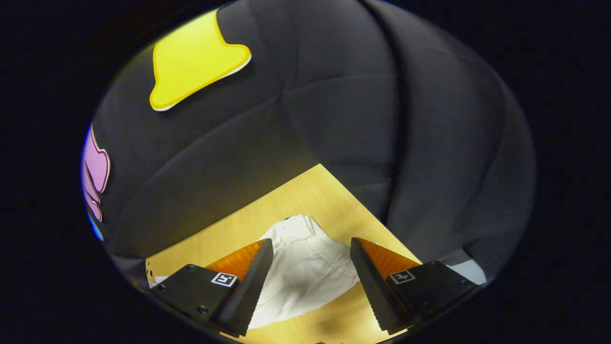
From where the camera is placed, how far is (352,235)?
0.776 ft

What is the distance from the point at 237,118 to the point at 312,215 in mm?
255

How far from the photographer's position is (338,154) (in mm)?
401

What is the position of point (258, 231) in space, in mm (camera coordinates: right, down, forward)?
(-110, 145, 322)

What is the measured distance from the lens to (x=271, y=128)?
28.4cm

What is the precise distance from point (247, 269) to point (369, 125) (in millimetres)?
387

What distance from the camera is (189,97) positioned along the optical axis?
6.26 inches

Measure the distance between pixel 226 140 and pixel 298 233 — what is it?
0.234 meters

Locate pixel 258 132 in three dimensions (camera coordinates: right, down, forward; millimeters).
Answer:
(-92, -96, 275)

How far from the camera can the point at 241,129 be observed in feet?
0.823

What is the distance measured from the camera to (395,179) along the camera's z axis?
416 millimetres

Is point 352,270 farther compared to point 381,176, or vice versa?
point 381,176

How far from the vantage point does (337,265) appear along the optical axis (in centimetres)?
19.9

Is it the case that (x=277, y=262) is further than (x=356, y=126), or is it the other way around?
(x=356, y=126)

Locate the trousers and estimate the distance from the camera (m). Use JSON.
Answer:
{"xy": [306, 267], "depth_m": 0.210}

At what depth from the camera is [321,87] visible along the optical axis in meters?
0.263

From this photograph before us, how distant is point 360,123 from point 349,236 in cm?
28.6

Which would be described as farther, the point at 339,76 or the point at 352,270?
the point at 339,76
